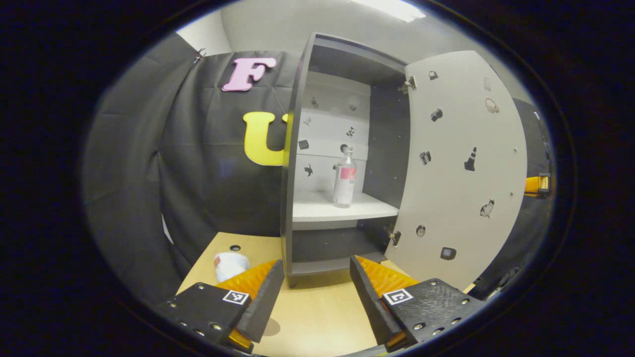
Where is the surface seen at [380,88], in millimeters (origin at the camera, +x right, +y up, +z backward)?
(297, 483, -566)

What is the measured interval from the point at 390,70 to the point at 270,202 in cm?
89.5

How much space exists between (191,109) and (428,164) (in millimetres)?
1126

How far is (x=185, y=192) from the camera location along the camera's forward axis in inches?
25.77

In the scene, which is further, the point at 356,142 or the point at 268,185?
the point at 268,185

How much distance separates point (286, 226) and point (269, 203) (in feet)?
1.574

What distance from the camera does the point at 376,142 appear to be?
0.636 m

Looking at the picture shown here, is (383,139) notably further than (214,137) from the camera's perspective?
No

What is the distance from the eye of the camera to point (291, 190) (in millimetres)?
341

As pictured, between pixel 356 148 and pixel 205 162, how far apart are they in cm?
76.1

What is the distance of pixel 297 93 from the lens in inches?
11.88

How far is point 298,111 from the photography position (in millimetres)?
307

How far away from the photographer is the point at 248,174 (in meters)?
0.754

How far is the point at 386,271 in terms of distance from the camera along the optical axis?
0.105 metres

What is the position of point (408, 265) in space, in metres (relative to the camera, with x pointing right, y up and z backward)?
(0.300, -0.309, -0.380)

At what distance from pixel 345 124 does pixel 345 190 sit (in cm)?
37.1

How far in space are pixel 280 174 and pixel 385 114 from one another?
59.7cm

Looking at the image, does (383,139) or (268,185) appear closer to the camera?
(383,139)

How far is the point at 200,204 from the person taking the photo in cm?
69.5

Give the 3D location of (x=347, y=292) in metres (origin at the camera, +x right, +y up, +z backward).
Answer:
(0.116, -0.470, -0.440)

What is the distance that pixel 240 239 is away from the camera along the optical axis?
2.459 feet
